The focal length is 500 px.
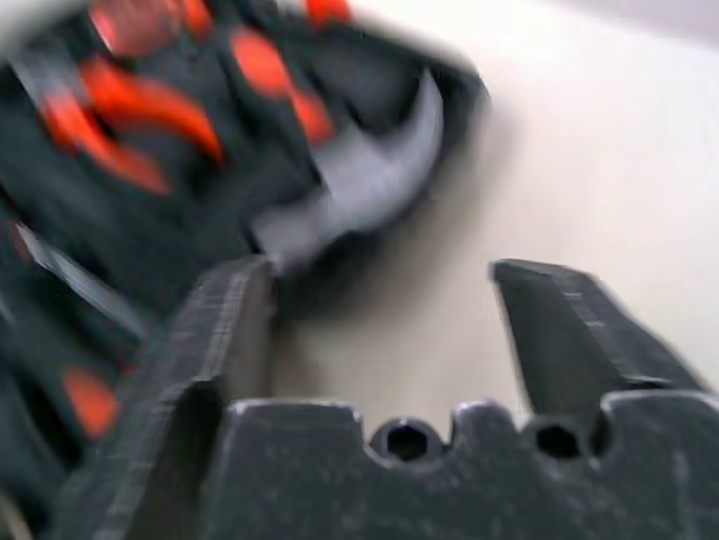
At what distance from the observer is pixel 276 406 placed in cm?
6.1

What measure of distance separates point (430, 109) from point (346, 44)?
0.193 feet

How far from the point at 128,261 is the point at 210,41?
0.416 ft

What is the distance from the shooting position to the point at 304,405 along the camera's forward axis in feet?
0.201

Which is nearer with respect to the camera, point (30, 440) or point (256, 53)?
point (30, 440)

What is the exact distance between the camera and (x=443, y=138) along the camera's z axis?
0.206m

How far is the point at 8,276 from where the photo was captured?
0.619 feet

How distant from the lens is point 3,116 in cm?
23.6

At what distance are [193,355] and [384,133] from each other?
6.34 inches

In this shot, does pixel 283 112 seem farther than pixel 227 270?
Yes

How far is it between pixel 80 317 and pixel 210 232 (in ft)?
0.181

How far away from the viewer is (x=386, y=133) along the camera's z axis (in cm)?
20.8

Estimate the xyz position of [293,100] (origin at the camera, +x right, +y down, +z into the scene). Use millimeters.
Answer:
(-29, -74, 217)

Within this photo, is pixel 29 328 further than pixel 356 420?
Yes

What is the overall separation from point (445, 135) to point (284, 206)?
0.239 feet

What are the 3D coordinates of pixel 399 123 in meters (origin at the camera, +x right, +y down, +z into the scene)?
(0.017, -0.062, 0.210)

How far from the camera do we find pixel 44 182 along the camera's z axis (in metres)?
0.209

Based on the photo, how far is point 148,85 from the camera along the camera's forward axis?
234mm

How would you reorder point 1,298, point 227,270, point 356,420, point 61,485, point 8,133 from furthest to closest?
point 8,133 > point 1,298 > point 61,485 > point 227,270 > point 356,420

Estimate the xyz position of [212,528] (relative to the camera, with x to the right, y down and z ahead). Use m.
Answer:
(-0.014, 0.025, 0.049)

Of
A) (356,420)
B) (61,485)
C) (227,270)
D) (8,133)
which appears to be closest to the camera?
(356,420)

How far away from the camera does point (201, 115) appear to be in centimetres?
22.0
